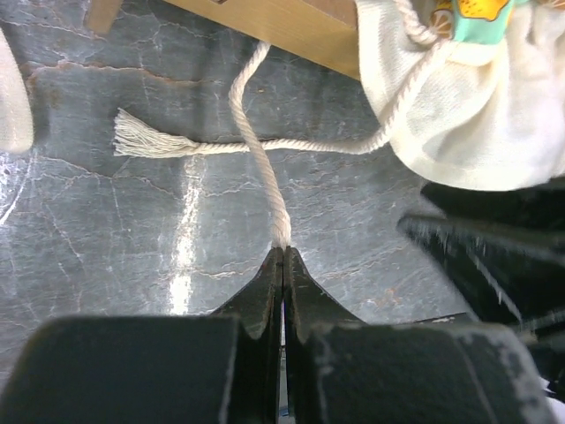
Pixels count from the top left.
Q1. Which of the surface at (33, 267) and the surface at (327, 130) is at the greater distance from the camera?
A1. The surface at (327, 130).

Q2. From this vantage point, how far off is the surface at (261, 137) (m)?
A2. Approximately 0.229 m.

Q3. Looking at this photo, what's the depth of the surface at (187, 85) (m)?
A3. Approximately 0.197 m.

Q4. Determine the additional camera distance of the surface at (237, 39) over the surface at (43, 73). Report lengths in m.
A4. Approximately 0.043 m.

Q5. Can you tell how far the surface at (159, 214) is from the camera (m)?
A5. Approximately 0.206 m.

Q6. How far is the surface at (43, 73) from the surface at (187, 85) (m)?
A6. Approximately 0.068 m.

